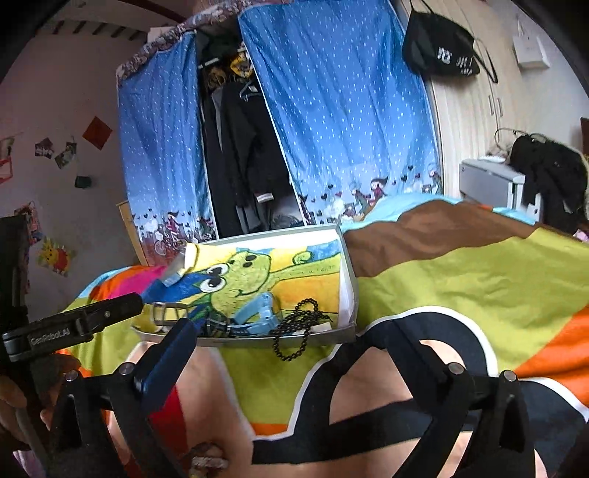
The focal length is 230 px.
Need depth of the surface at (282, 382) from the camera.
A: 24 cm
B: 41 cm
A: 24 cm
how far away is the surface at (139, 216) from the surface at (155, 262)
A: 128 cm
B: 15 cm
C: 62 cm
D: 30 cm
D: 30 cm
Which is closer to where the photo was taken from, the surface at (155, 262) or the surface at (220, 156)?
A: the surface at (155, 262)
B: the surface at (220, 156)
B: the surface at (220, 156)
